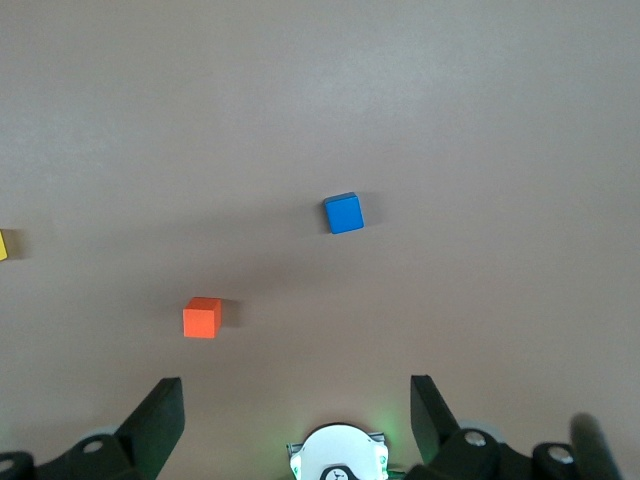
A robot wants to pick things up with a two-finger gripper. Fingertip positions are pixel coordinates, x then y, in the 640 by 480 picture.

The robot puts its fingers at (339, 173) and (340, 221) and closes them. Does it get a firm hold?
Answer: No

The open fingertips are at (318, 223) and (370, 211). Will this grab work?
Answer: Yes

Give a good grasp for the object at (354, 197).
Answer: [[321, 216], [365, 205]]

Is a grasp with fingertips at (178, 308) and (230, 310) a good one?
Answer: Yes

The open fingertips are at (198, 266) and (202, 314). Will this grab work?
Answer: No

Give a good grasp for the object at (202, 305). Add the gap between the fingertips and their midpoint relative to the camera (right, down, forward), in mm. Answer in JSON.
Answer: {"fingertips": [[182, 313], [227, 319]], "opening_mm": 77, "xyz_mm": [-197, 126, 647]}

